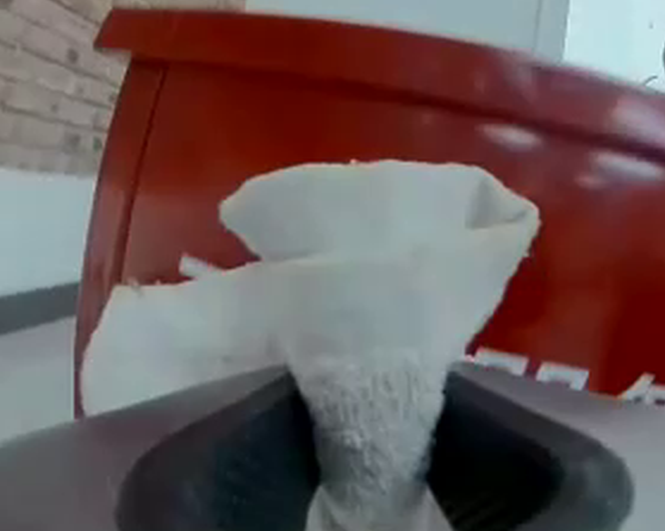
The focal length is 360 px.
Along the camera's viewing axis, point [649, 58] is 0.994 m out.
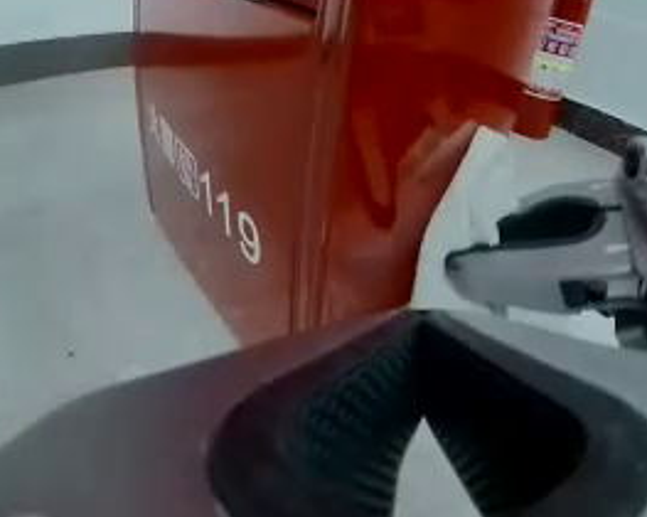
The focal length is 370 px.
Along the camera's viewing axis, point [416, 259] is 0.238 m out.
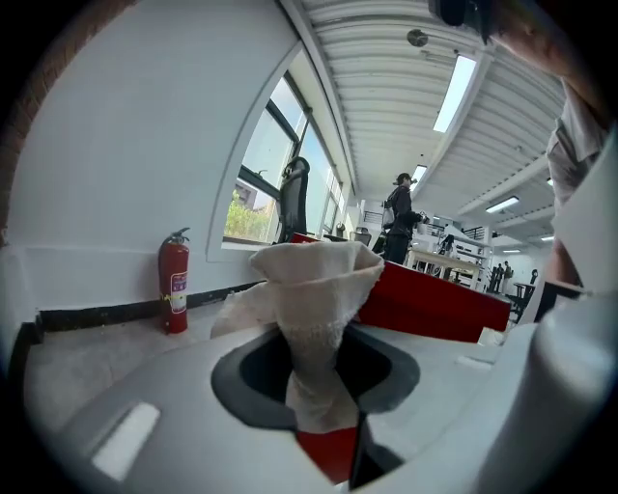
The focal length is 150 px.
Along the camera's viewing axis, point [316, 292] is 0.072 m out.
